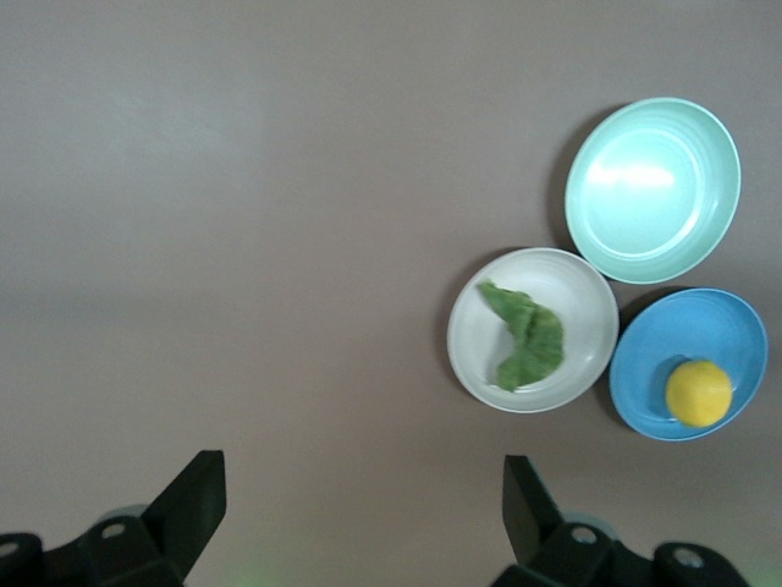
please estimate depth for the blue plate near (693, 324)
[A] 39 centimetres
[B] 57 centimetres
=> B
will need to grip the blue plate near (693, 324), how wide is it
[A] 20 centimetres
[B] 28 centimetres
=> A
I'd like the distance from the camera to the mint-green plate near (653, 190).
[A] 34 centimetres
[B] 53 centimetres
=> B
